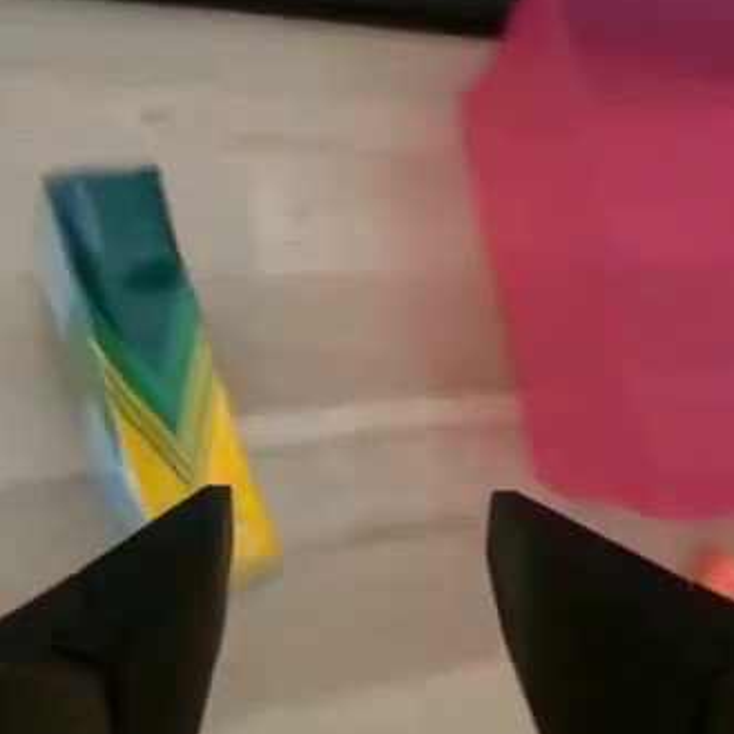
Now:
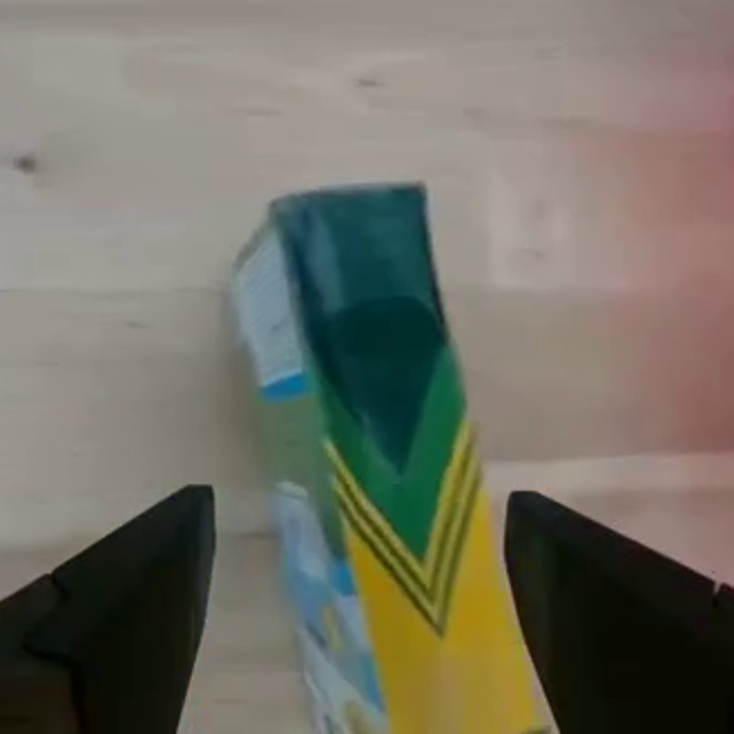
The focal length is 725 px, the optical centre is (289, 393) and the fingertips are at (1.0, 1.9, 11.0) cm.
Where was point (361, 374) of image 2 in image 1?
[121, 304]
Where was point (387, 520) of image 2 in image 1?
[148, 408]
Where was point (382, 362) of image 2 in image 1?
[136, 293]
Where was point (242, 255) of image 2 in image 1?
[36, 235]
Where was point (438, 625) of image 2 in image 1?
[189, 483]
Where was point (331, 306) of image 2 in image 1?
[95, 254]
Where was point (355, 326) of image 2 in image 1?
[115, 268]
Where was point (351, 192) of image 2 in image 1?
[110, 174]
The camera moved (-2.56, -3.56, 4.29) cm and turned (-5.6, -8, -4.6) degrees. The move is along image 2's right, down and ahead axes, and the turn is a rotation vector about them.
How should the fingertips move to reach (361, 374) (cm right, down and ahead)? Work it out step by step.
In image 1: (121, 304)
Lens distortion: small
Without the rotation = (121, 304) rotated by (5.6, 8, 4.6) degrees = (233, 224)
Disparity in y = 224 - 374 = -150 px
Pixels from centre = 224 - 393 = -169 px
Depth = (focal length · move down - pixels from centre · move ahead) / disparity = (725 · (-3.56) - (-169) · 4.29) / (-150) = (-2581 - (-725.01)) / (-150) = -1855.99 / (-150) = 12.4 cm
Right of the camera = (x - centre x) · depth / focal length = (361 - 289) · 12.4 / 725 = 1.2 cm
Down from the camera = (y - centre y) · depth / focal length = (374 - 393) · 12.4 / 725 = -0.3 cm
From the fingertips = (right, down, depth) - fingertips = (1.2, -0.3, 12.4) - (1.0, 1.9, 11.0) = (0.2, -2.2, 1.4) cm
Would closing now pinch that exact spot? no
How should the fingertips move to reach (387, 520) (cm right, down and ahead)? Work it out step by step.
In image 1: (148, 408)
Lens distortion: small
Without the rotation = (148, 408) rotated by (5.6, 8, 4.6) degrees = (253, 330)
Disparity in y = 330 - 520 = -190 px
Pixels from centre = 330 - 393 = -63 px
Depth = (focal length · move down - pixels from centre · move ahead) / disparity = (725 · (-3.56) - (-63) · 4.29) / (-190) = (-2581 - (-270.27)) / (-190) = -2310.73 / (-190) = 12.2 cm
Right of the camera = (x - centre x) · depth / focal length = (387 - 289) · 12.2 / 725 = 1.6 cm
Down from the camera = (y - centre y) · depth / focal length = (520 - 393) · 12.2 / 725 = 2.1 cm
From the fingertips = (right, down, depth) - fingertips = (1.6, 2.1, 12.2) - (1.0, 1.9, 11.0) = (0.6, 0.2, 1.2) cm
Would closing now pinch that exact spot? maybe
